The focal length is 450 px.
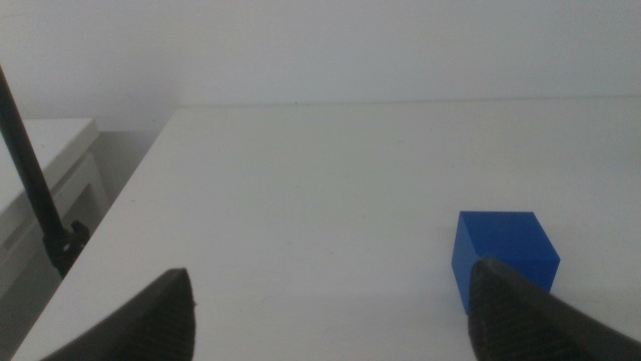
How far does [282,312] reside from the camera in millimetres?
322

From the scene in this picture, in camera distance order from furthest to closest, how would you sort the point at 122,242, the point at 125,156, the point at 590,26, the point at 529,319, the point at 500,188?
1. the point at 125,156
2. the point at 590,26
3. the point at 500,188
4. the point at 122,242
5. the point at 529,319

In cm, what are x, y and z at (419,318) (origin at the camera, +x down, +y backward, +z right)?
(9.5, -31.3, 6.8)

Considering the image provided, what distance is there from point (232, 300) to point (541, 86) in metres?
0.500

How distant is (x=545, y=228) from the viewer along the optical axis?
1.277 ft

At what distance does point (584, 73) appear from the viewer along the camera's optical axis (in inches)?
23.54

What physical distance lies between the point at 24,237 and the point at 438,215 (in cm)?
40.7

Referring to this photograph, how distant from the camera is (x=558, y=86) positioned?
60.8 centimetres

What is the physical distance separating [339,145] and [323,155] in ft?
0.098

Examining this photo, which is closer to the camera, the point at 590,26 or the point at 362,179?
the point at 362,179

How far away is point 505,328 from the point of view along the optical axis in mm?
99

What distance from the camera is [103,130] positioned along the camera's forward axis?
2.153ft

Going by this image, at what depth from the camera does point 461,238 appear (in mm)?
320

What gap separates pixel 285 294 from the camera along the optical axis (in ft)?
1.104

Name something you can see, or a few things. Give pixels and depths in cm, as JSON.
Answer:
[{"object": "black rod", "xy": [36, 191], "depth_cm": 42.7}]

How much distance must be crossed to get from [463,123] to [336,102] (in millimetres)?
171

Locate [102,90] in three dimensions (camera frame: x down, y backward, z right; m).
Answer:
(-0.123, -0.624, -0.297)

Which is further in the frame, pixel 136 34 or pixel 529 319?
pixel 136 34
